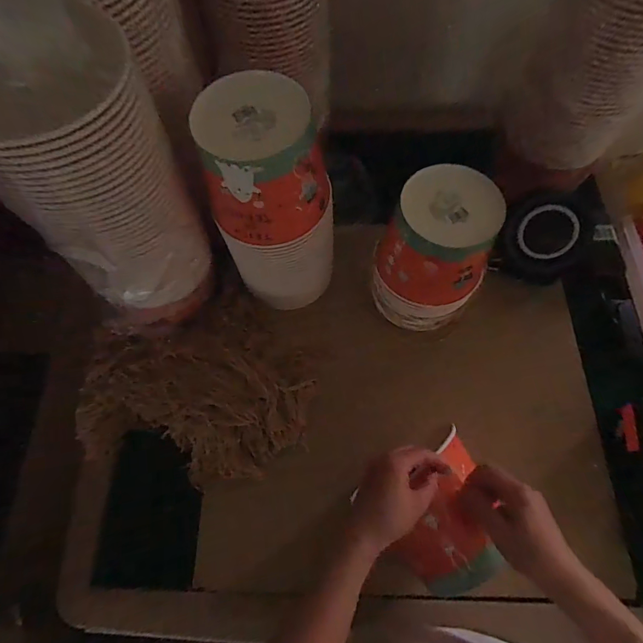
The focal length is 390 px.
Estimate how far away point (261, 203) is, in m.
0.463
